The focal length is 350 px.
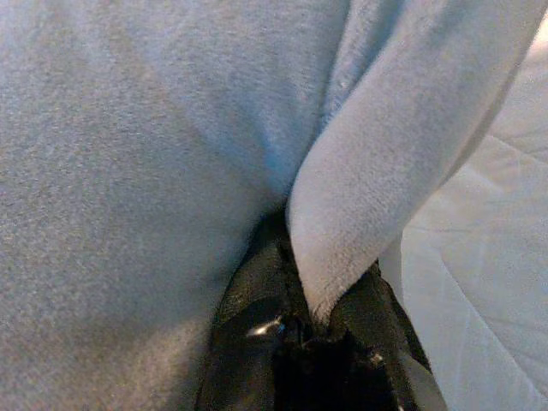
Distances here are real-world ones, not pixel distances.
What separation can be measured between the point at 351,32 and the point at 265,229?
0.044 meters

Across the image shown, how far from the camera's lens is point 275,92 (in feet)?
0.236

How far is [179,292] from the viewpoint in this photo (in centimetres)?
6.9

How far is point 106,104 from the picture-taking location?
0.065 meters

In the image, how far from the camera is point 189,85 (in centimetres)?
6.8

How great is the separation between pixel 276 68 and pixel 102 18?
0.035 meters

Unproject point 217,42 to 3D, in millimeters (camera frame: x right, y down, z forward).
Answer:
(-10, -31, 68)

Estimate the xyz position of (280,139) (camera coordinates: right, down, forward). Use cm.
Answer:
(0.2, -1.4, 7.5)

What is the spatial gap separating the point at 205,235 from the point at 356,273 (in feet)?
0.103

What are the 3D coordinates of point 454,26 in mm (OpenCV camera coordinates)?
(34, -33, 65)

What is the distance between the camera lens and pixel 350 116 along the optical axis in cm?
6.9

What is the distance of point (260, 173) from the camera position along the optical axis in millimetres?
78

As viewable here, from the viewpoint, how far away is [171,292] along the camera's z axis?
0.068 metres

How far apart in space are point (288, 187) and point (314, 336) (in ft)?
0.107

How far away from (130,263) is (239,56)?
0.145 feet

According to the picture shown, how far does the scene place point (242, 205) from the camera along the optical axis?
0.078 m

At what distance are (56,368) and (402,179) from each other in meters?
0.067

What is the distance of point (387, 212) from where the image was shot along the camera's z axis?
6.3 centimetres
